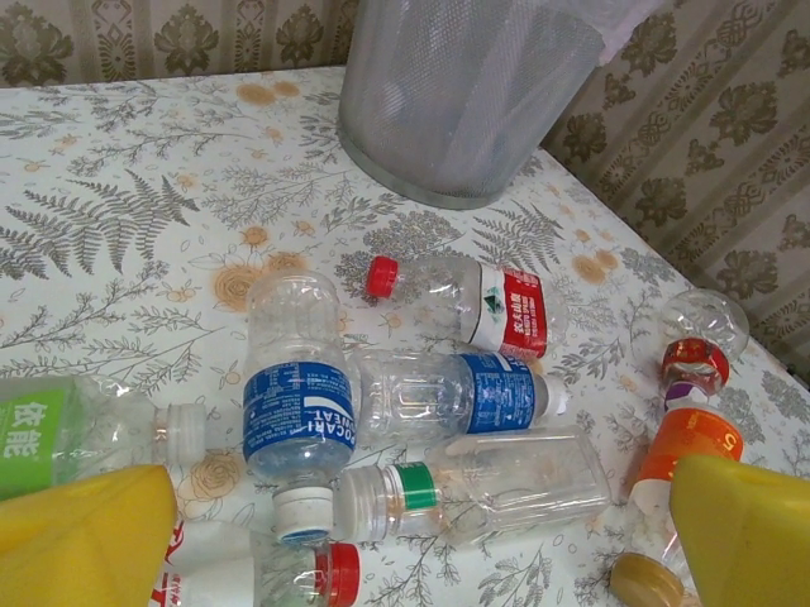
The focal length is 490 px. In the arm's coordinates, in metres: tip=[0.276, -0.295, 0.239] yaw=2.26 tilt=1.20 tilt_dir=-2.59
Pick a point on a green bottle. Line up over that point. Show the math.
Green bottle: pixel (51, 438)
Spot straight below the gripper: below the image
Gap right in the image ≈ -0.120 m
Gap up in the image ≈ 0.068 m
Image right, in the arm's axes = (cos(yaw), sin(yaw)) = (cos(2.26), sin(2.26)) = (-0.636, 0.772)
Image up, in the arm's axes = (-sin(yaw), cos(yaw)) = (-0.772, -0.636)
Move = gap right * image right + gap up * image up = -0.120 * (-0.636, 0.772) + 0.068 * (-0.772, -0.636) = (0.024, -0.136) m
New position = tip + move = (0.276, -0.295) + (0.024, -0.136) = (0.300, -0.431) m
Length of the move = sqrt(0.024^2 + (-0.136)^2) = 0.138 m
Lined up before the move (within 0.02 m)? 0.138 >= 0.02, so no
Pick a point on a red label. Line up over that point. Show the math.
Red label: pixel (523, 315)
Spot straight below the gripper: below the image
Gap right in the image ≈ 0.160 m
Gap up in the image ≈ 0.229 m
Image right, in the arm's axes = (cos(yaw), sin(yaw)) = (cos(2.26), sin(2.26)) = (-0.636, 0.772)
Image up, in the arm's axes = (-sin(yaw), cos(yaw)) = (-0.772, -0.636)
Move = gap right * image right + gap up * image up = 0.160 * (-0.636, 0.772) + 0.229 * (-0.772, -0.636) = (-0.279, -0.022) m
New position = tip + move = (0.276, -0.295) + (-0.279, -0.022) = (-0.003, -0.317) m
Length of the move = sqrt((-0.279)^2 + (-0.022)^2) = 0.280 m
Lined up before the move (within 0.02 m)? 0.280 >= 0.02, so no
